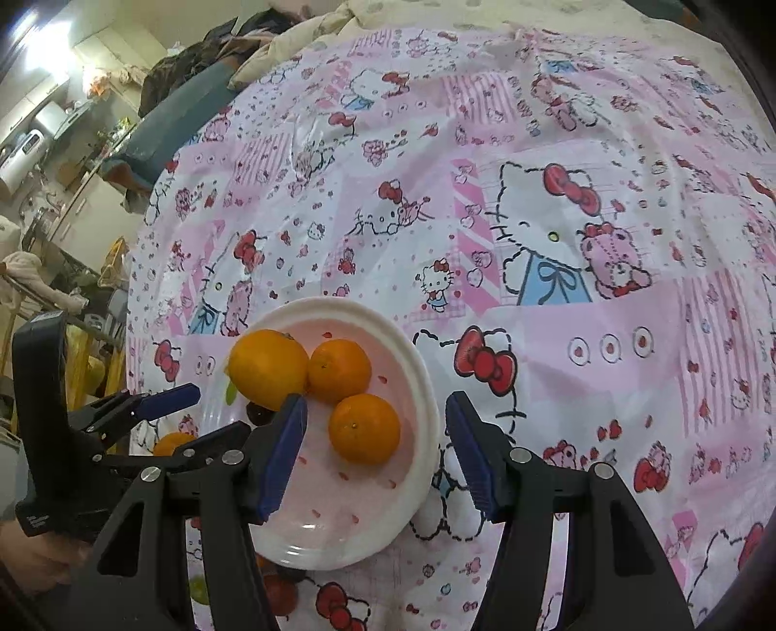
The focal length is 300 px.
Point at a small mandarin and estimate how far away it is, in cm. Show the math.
Position in the image: (364, 428)
Edge pixels: (327, 426), (401, 432)
Size in the image = √((401 - 327)² + (432 - 426)²) = 74 px
Real size ≈ 4.4 cm
Depth = focal length × real size / size in the image = 300 × 4.4 / 74 = 17.8 cm
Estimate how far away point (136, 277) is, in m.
0.359
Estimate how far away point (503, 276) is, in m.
0.186
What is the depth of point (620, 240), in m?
0.150
